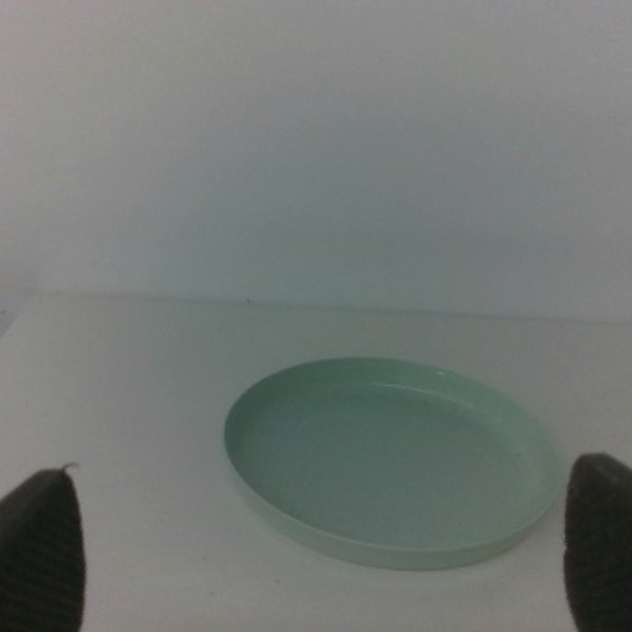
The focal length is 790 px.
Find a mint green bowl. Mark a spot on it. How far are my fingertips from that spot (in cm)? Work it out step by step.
Where the fingertips would meet: pixel (324, 523), depth ≈ 11.9 cm
Mint green bowl: pixel (397, 466), depth ≈ 46.1 cm
Ahead = object depth - fingertip depth = 46.1 - 11.9 = 34.2 cm
Right of the fingertips ≈ 5.4 cm
Down from the fingertips ≈ 5.6 cm
Distance = √(ahead² + right² + down²) = √(34.2² + 5.4² + 5.6²) = 35.1 cm
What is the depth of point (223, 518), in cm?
41.4
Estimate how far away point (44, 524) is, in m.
0.10
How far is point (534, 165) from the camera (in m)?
0.61
